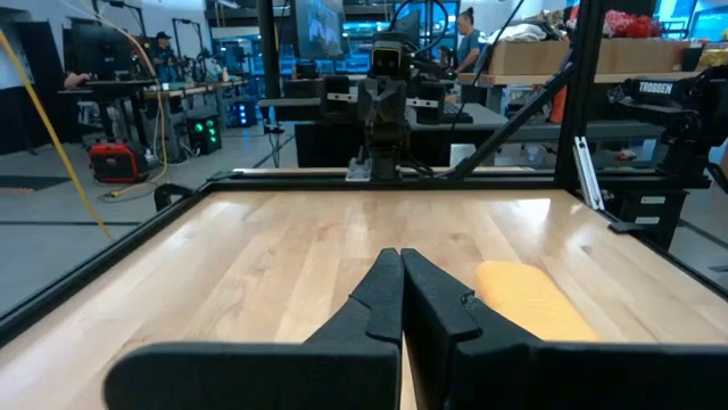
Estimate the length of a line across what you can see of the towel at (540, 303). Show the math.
True size ≈ 12.0 cm
Endpoints: (475, 277), (587, 323)
Size in the image = √((587 − 475)² + (323 − 277)²) = 121 px
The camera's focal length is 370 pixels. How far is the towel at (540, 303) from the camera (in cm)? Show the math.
Distance = focal length × true size ÷ size in the image = 370 × 12.0 ÷ 121 = 36.7 cm
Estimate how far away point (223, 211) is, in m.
0.70
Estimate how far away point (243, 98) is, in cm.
477.5
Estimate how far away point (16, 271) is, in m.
1.99
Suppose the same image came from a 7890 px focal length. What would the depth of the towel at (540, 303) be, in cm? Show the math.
Distance = focal length × true size ÷ size in the image = 7890 × 12.0 ÷ 121 = 782.5 cm
